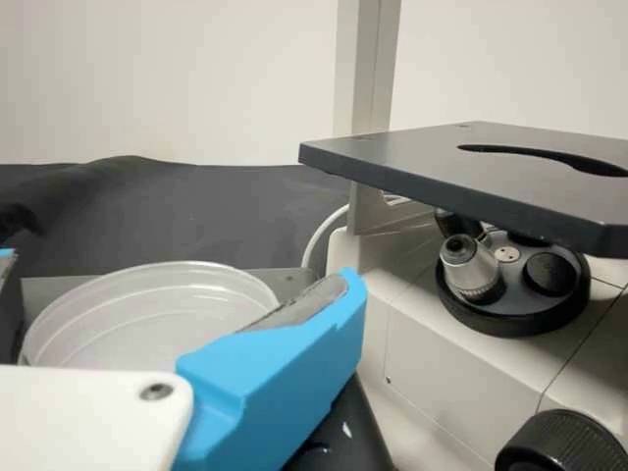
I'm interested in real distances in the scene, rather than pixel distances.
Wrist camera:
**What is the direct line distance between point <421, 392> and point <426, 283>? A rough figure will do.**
Approximately 0.07 m

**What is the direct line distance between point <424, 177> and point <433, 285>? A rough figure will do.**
Approximately 0.11 m

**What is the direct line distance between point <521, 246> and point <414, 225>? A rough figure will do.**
Approximately 0.08 m

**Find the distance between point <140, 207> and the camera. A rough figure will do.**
Approximately 0.66 m

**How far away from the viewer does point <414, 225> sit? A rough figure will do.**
Approximately 0.31 m

